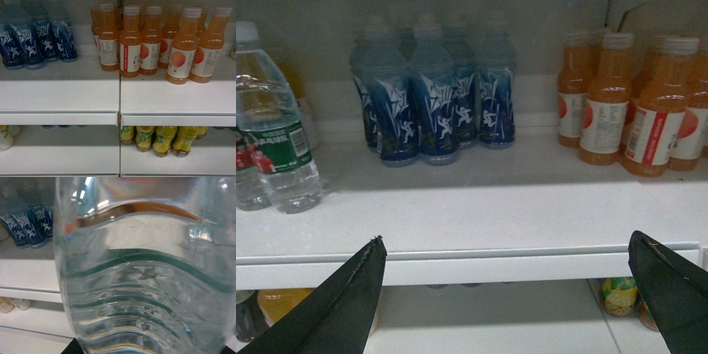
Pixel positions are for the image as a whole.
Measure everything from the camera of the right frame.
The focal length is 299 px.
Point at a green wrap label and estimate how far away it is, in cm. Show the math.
Location: (276, 132)
Endpoints: (275, 129), (284, 172)
Apparent size = √((284 - 275)² + (172 - 129)²) = 44 px
Actual size ≈ 5.2 cm
Depth = focal length · actual size / apparent size = 299 · 5.2 / 44 = 35.3 cm
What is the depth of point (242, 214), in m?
0.39
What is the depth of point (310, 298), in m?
0.07
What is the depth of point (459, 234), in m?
0.34
